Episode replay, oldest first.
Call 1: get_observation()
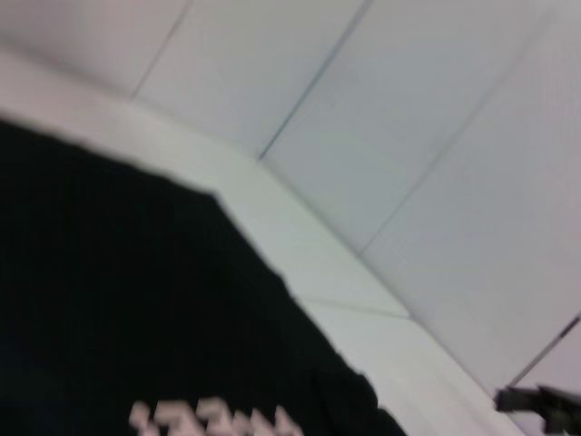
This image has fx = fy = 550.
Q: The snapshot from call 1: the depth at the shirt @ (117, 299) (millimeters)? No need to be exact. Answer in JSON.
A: {"result_mm": 478}
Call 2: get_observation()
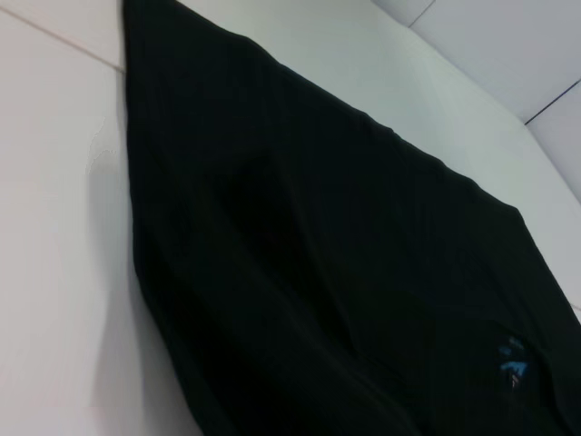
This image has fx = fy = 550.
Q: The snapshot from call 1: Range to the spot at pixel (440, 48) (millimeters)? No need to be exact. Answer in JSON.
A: {"result_mm": 1148}
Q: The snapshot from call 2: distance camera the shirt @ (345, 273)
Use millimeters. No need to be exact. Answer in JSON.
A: {"result_mm": 332}
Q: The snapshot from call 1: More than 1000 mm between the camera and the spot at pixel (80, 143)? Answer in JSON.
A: {"result": false}
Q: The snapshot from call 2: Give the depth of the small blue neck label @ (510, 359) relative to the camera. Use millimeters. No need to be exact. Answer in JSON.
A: {"result_mm": 413}
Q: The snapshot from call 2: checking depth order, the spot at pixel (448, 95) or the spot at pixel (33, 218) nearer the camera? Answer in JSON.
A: {"result": "spot at pixel (33, 218)"}
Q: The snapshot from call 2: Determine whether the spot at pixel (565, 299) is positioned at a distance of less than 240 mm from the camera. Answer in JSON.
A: {"result": false}
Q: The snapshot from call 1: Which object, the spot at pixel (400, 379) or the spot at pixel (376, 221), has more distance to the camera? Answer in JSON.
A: {"result": "spot at pixel (376, 221)"}
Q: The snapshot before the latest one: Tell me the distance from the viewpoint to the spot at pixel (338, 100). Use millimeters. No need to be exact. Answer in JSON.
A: {"result_mm": 1278}
